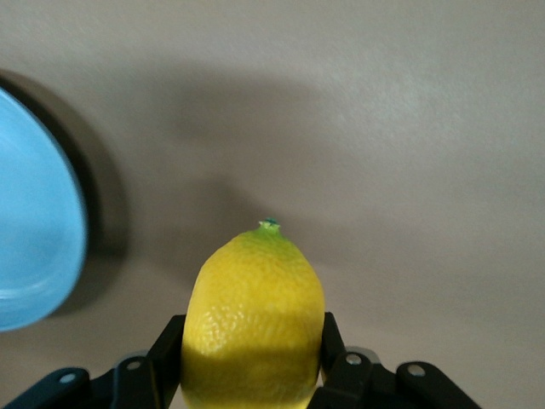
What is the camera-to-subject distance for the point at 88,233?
0.812ft

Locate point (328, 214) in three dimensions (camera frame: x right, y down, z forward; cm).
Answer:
(3.7, 0.6, 23.0)

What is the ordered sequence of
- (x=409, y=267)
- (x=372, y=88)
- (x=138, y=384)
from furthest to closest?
1. (x=409, y=267)
2. (x=372, y=88)
3. (x=138, y=384)

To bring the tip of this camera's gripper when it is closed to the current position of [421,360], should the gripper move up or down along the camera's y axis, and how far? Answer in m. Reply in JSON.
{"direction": "down", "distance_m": 0.063}

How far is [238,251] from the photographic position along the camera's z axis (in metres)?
0.136

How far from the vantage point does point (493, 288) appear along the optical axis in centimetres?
23.8

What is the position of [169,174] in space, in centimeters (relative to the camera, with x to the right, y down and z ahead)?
(-7.3, -2.2, 22.9)

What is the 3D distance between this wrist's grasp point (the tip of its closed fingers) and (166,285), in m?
0.118

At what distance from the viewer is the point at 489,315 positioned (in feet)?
0.804

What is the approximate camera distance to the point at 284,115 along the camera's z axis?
8.37 inches

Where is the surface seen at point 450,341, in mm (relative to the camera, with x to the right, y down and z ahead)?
(137, 105, 254)

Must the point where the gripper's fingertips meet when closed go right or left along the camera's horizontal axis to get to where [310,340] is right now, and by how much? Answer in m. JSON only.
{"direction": "right", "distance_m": 0.024}

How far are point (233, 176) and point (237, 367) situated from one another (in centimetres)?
13.7

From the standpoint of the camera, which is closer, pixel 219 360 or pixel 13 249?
pixel 219 360

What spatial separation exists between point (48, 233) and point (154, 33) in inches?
6.36

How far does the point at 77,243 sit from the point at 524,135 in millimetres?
305

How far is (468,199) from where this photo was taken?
22.0cm

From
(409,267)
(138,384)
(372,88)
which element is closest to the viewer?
(138,384)

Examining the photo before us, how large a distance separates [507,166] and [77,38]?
0.945 feet

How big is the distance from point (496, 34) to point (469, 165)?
77 millimetres

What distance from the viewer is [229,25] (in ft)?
0.653

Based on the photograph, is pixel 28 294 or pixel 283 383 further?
pixel 28 294

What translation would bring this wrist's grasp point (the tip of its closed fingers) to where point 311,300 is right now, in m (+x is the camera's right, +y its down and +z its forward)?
(0.025, -0.022, -0.034)

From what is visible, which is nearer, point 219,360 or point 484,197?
point 219,360

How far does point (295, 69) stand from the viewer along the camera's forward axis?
8.03 inches

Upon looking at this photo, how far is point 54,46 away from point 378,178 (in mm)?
227

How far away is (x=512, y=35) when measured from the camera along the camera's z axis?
19.0 cm
